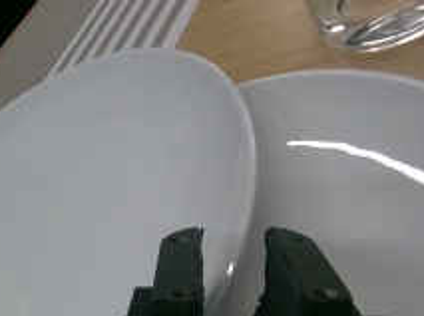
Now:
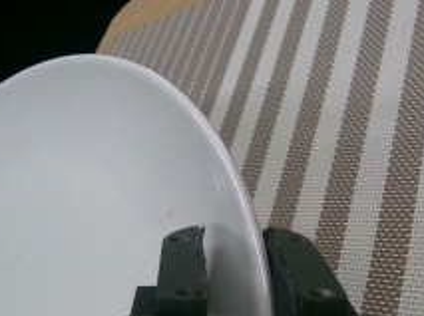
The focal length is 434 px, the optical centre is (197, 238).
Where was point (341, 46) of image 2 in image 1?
out of view
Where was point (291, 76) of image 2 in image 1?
out of view
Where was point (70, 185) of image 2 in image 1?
out of view
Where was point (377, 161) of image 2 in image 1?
out of view
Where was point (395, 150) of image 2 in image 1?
out of view
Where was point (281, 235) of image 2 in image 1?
on the gripper
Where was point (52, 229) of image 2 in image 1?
out of view
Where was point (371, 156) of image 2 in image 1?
out of view
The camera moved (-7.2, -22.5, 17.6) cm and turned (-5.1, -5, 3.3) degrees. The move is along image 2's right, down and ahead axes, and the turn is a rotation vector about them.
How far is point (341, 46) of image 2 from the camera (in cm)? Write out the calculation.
Match in image 1: out of view, so can't triangulate
Depth by eye ≈ 20.3 cm
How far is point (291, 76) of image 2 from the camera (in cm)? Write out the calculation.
Match in image 1: out of view, so can't triangulate
Depth by eye ≈ 21.5 cm
